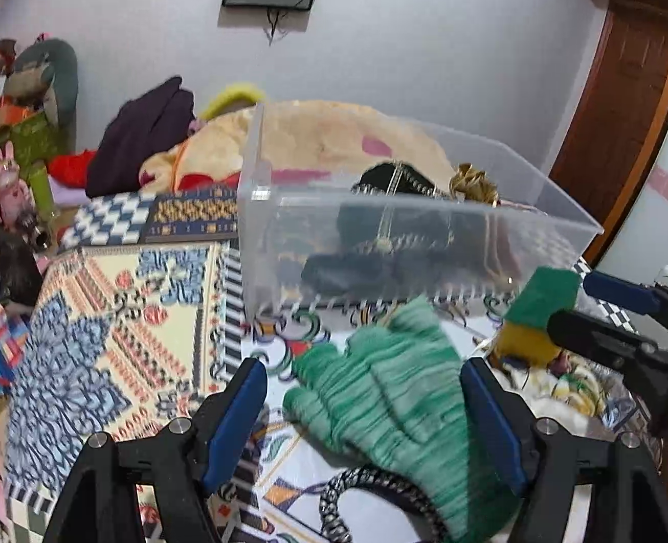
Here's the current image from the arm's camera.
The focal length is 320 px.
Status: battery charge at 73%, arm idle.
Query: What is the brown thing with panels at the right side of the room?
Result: It is a wooden door.
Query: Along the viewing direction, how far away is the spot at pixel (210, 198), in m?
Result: The spot at pixel (210, 198) sits about 0.252 m away.
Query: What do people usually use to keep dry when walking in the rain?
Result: An umbrella or raincoat
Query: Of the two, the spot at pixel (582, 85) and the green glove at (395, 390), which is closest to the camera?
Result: The nearer one is the green glove at (395, 390).
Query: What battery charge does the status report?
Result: The battery charge is 73%.
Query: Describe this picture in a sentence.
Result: Robot grippers reach over a cluttered, patterned surface holding a clear plastic bin, a crumpled green cloth item and other household things, with a wooden door in the background.
